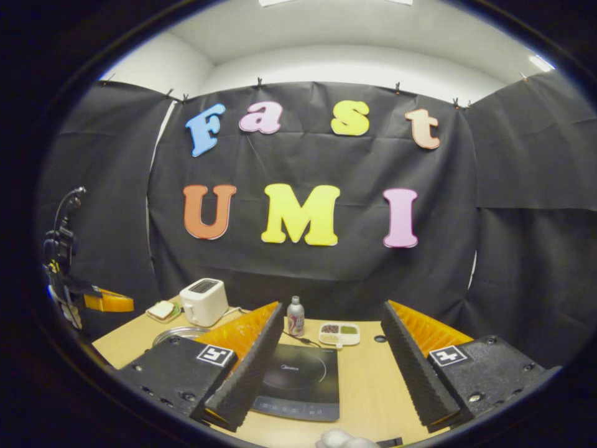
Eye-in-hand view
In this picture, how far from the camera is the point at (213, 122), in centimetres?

~91.8 cm

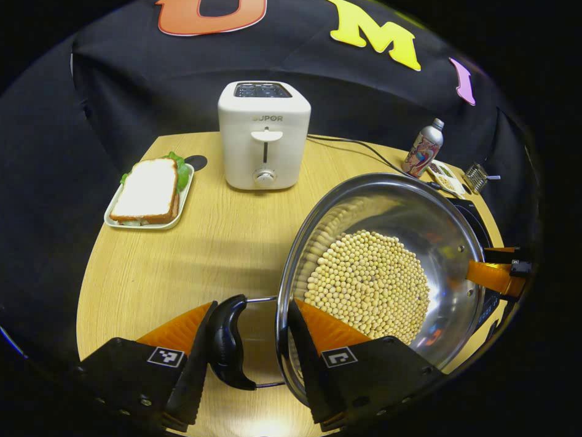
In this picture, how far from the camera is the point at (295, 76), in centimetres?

~38.8 cm

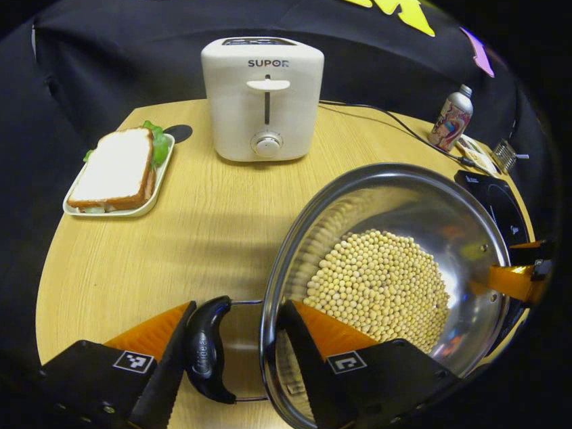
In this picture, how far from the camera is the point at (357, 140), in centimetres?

~32.8 cm

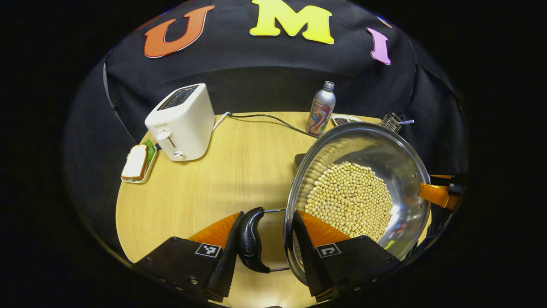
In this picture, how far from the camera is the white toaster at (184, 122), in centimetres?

~23.7 cm

